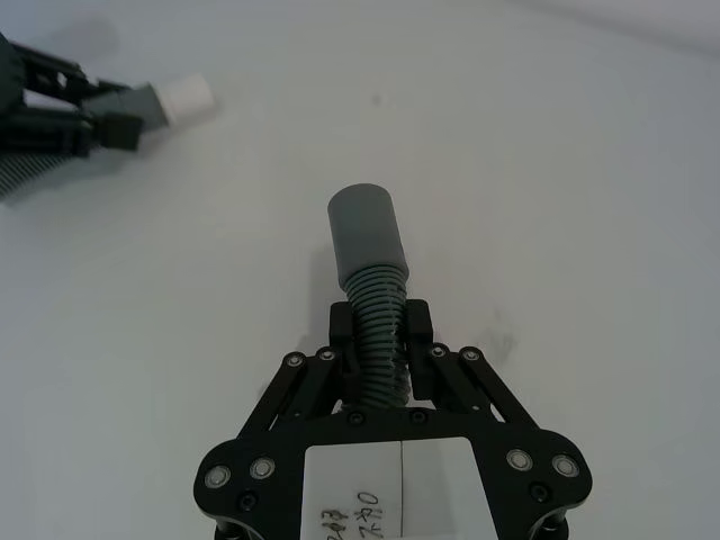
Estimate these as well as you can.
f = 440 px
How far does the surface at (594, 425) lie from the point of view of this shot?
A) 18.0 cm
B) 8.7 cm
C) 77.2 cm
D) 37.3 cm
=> A
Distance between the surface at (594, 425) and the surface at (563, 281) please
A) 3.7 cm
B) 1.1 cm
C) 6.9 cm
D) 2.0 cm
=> C
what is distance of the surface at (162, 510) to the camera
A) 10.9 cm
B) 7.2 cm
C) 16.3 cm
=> C
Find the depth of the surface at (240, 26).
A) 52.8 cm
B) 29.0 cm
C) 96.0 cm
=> B
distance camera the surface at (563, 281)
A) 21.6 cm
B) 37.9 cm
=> A
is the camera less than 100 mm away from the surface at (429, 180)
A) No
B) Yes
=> A
